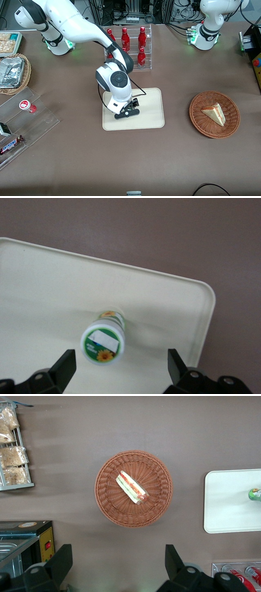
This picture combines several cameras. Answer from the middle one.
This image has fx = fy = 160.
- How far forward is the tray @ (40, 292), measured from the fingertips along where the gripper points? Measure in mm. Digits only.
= 118
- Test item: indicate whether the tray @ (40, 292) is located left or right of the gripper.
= left
